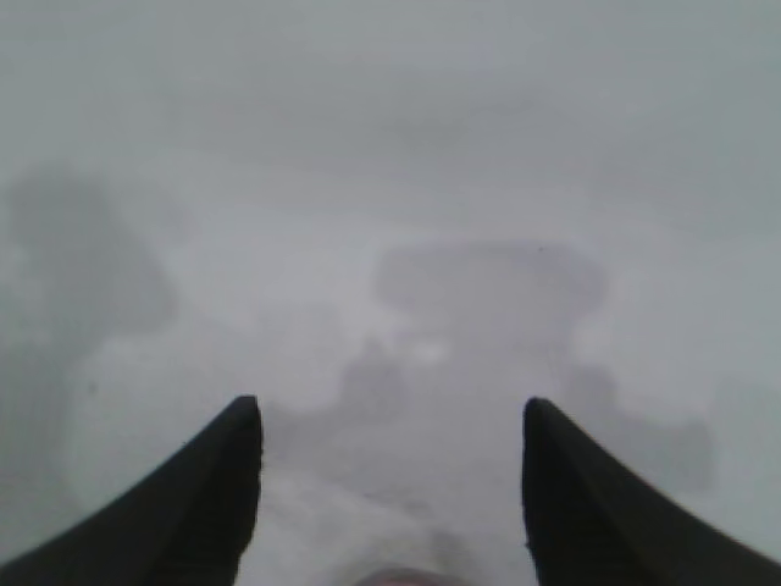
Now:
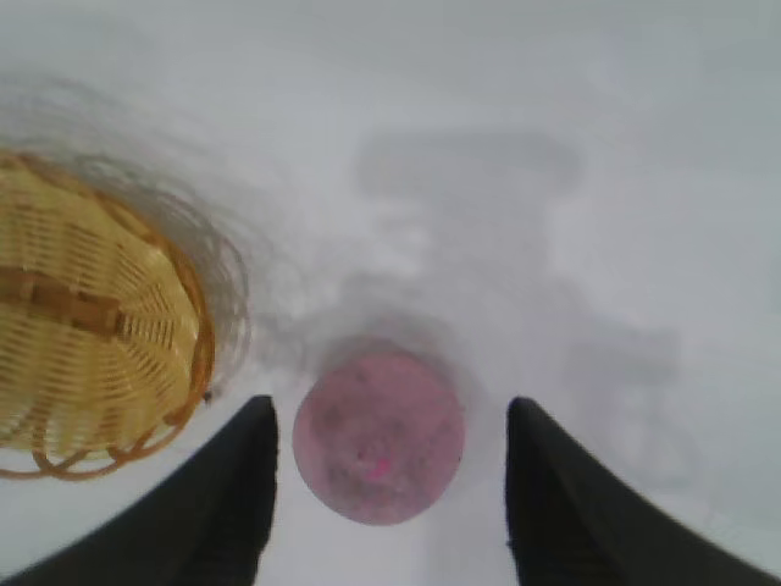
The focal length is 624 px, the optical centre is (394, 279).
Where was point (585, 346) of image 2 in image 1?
hidden
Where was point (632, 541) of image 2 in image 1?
on the gripper
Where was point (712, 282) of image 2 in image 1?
[735, 472]
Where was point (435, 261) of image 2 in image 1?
[436, 473]
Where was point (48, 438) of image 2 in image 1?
out of view
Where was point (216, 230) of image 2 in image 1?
hidden
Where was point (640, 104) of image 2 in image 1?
[622, 292]
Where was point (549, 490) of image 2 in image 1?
on the gripper
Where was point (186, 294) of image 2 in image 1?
hidden
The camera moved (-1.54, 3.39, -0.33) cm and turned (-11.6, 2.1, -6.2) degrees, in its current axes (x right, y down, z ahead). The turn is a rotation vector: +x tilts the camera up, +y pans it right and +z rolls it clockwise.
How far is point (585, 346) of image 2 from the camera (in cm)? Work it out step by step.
Same point in image 1: hidden, so can't triangulate
Estimated depth ≈ 26.0 cm
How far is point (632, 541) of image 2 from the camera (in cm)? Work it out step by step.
Same point in image 1: it moves with the camera, so can't triangulate
Estimated depth ≈ 7.5 cm
